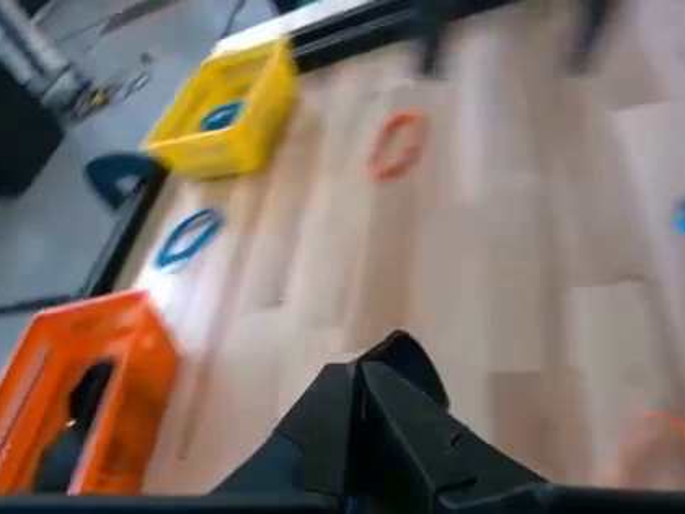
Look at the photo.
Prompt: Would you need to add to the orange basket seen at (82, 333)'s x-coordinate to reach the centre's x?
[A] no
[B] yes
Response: B

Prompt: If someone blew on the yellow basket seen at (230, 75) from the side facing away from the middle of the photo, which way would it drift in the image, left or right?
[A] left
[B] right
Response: B

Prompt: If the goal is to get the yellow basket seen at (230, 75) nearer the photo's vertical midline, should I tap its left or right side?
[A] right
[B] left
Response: B

